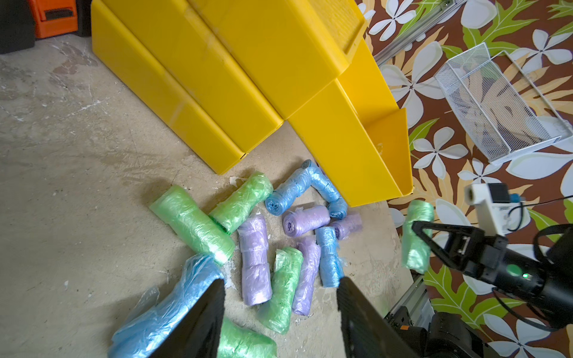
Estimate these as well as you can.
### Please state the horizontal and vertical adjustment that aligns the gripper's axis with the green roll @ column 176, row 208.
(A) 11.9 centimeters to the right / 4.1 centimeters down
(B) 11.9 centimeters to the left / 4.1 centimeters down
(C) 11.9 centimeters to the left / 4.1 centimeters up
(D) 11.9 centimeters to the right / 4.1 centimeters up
(B)

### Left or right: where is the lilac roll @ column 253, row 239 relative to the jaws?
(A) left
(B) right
(A)

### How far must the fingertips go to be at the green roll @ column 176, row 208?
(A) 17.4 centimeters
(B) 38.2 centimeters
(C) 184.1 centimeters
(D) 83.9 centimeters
(A)

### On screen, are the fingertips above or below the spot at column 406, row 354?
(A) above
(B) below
(A)

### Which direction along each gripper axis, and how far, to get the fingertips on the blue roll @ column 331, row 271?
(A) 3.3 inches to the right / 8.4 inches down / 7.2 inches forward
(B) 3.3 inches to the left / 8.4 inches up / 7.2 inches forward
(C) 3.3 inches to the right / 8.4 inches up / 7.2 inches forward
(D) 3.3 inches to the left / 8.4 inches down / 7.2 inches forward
(A)

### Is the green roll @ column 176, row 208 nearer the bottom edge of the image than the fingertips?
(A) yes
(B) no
(B)

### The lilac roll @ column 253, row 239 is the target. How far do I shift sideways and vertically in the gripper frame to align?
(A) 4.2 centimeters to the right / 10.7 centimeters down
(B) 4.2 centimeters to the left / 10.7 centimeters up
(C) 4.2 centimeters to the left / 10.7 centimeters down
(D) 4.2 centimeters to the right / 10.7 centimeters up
(C)

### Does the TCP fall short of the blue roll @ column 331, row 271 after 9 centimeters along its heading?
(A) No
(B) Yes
(B)

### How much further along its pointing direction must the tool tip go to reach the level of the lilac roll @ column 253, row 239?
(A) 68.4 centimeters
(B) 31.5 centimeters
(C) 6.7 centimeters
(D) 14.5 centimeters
(D)

